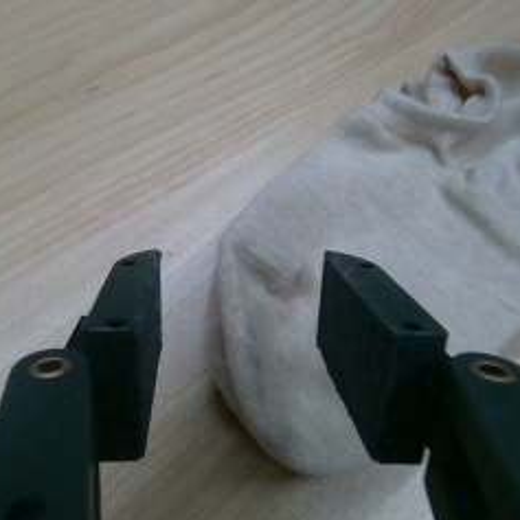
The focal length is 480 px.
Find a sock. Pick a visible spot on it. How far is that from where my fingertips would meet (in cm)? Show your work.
Where the fingertips would meet: at (236, 295), depth ~ 11.4 cm
Sock: at (453, 183), depth ~ 16.8 cm
Ahead = object depth - fingertip depth = 16.8 - 11.4 = 5.4 cm
Right of the fingertips ~ 8.2 cm
Down from the fingertips ~ -3.6 cm
Total distance = sqrt(ahead**2 + right**2 + down**2) = sqrt(5.4**2 + 8.2**2 + (-3.6)**2) = 10.5 cm
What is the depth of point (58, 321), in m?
0.143
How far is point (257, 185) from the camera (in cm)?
17.1
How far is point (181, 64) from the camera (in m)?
0.203
